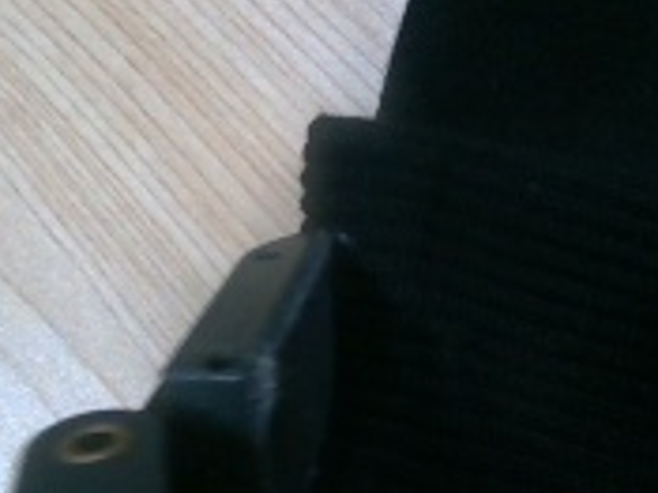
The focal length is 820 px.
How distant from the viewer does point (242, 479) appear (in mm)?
70

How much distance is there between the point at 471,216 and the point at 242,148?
5.2cm

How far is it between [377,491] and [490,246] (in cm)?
3.0

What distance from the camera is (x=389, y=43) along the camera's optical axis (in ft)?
0.435

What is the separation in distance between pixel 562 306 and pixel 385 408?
23mm

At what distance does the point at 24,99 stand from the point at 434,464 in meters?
0.097

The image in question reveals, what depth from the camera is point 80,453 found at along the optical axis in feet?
0.219

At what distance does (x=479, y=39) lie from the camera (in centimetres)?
11.3

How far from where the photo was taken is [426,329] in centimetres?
9.4

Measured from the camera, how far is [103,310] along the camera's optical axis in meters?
0.129

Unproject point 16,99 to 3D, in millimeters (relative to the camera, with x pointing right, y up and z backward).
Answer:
(-52, 25, -147)

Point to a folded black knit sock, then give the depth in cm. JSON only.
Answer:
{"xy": [550, 190], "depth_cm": 9.3}

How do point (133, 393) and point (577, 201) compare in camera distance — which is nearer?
point (577, 201)

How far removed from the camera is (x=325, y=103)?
13.4 cm

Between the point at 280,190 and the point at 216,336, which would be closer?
the point at 216,336

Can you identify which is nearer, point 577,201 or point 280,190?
point 577,201

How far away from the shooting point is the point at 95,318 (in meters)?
0.129

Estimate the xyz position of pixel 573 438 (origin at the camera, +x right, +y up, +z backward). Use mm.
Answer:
(27, -22, -89)
